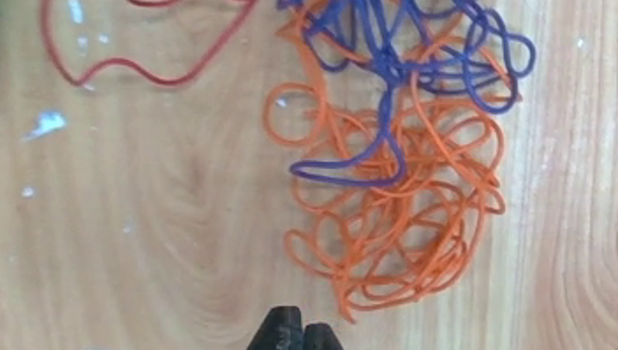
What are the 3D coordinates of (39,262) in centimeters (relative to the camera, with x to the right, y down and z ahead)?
(-10.5, 3.5, 29.2)

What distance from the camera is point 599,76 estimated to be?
259mm

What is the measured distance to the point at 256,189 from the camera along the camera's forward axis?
0.278 m

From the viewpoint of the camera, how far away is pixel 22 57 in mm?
276

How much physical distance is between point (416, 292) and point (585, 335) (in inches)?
2.57

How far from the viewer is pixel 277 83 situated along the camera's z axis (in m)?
0.269

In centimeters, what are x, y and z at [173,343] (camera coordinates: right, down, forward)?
(-5.4, 6.7, 29.5)

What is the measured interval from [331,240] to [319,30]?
7.5cm

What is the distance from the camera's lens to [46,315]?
11.69 inches

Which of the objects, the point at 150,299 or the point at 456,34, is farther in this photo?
the point at 150,299

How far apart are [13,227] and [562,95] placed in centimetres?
20.7

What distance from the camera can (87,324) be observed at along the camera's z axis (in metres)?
0.297

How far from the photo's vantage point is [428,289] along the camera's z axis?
278mm

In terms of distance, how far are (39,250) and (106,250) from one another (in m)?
0.027

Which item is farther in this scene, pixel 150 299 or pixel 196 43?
pixel 150 299

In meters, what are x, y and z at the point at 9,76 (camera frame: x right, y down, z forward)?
(-0.109, -0.035, 0.278)

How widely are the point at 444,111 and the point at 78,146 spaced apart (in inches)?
5.24

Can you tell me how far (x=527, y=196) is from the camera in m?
0.270

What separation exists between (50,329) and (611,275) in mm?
216

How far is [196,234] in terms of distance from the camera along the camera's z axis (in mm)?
284
